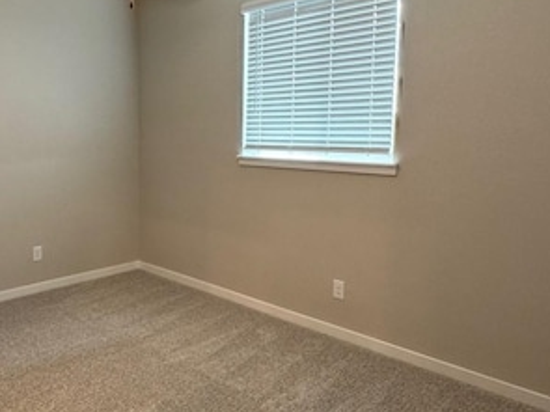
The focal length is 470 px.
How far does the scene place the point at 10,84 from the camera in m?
3.23

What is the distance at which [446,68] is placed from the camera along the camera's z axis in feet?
8.82

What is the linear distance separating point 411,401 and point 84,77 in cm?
324

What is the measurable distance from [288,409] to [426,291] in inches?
40.8

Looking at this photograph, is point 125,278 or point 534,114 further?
point 125,278

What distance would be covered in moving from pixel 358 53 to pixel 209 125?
1.29 meters

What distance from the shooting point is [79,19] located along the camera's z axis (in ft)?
11.8

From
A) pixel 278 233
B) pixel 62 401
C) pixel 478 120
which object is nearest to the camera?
pixel 62 401

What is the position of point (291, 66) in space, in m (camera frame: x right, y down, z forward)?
(0.08, -0.96, 3.25)

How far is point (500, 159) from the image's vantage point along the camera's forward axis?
2.60 m

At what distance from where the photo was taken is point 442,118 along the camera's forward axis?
2.74m

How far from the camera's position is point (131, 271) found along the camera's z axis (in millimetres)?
4341

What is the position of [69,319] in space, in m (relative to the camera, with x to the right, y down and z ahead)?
(-1.46, 0.80, 3.17)

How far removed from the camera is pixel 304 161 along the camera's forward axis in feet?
10.6

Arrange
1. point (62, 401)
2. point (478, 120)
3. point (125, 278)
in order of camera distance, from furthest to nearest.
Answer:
1. point (125, 278)
2. point (478, 120)
3. point (62, 401)

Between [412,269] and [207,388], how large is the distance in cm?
132

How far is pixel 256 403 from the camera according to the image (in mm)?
2415

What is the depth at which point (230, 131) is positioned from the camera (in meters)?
3.60

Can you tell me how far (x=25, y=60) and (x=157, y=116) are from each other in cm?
120

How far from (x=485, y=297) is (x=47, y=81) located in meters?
3.29

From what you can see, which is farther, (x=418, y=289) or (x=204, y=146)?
(x=204, y=146)

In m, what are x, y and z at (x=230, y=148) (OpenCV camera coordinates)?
(-0.38, -0.45, 3.62)
